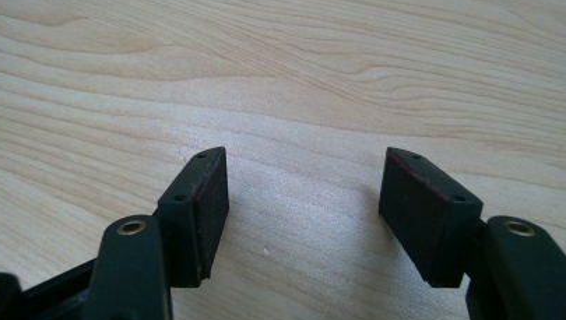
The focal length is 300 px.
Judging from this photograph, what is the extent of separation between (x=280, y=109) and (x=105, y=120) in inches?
2.93

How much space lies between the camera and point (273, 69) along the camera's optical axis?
14.4 cm

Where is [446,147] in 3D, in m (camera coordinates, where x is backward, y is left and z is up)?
(-0.125, -0.067, 0.005)

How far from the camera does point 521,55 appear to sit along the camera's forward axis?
0.501 feet

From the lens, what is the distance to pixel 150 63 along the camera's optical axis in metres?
0.144

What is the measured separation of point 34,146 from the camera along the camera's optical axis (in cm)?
12.1

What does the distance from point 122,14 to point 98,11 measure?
13 millimetres

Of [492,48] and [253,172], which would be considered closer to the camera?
[253,172]

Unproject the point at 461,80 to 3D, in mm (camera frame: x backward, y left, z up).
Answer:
(-143, -85, 38)

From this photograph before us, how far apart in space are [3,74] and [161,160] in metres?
0.093

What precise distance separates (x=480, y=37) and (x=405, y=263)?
13.0 cm

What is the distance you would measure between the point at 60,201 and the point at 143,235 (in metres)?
0.072

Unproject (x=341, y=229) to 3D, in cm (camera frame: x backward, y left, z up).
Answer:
(-10.7, -2.1, -2.5)

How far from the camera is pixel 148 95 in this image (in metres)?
0.135

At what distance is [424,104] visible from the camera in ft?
0.446

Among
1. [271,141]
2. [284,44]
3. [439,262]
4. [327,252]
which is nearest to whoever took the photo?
[439,262]

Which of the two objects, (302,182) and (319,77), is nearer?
(302,182)

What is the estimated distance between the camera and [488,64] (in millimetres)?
149

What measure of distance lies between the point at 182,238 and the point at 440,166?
0.333 ft

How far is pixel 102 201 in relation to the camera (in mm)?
110

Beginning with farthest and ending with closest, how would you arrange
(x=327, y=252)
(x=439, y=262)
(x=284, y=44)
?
1. (x=284, y=44)
2. (x=327, y=252)
3. (x=439, y=262)

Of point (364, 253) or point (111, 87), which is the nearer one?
point (364, 253)

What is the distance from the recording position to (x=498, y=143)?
127 millimetres
